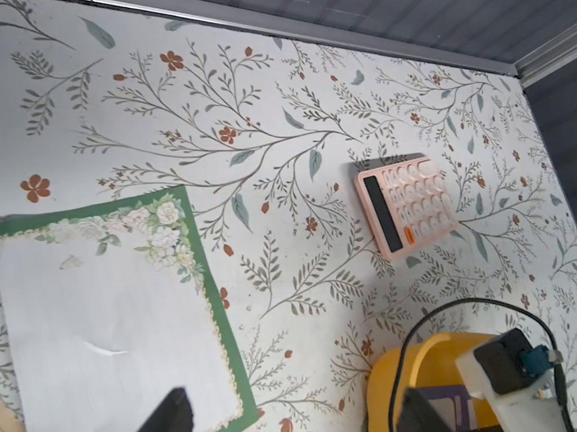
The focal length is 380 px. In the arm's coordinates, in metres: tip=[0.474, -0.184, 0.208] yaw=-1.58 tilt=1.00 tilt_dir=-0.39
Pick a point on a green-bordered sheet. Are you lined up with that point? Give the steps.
Green-bordered sheet: pixel (115, 310)
Where the gripper would land, going straight down: (145, 389)
Offset right in the image: about -0.025 m
Offset up in the image: about 0.044 m
Image right, in the arm's axes = (cos(yaw), sin(yaw)) = (cos(-1.58), sin(-1.58)) = (-0.009, -1.000)
Image up, in the arm's axes = (-sin(yaw), cos(yaw)) = (1.000, -0.009)
Move = offset right * image right + offset up * image up = -0.025 * (-0.009, -1.000) + 0.044 * (1.000, -0.009) = (0.044, 0.025) m
Goal = tip + move = (0.474, -0.184) + (0.044, 0.025) = (0.518, -0.159) m
Distance to move = sqrt(0.044^2 + 0.025^2) = 0.051 m
Lined up (within 0.02 m)? 0.051 >= 0.02, so no
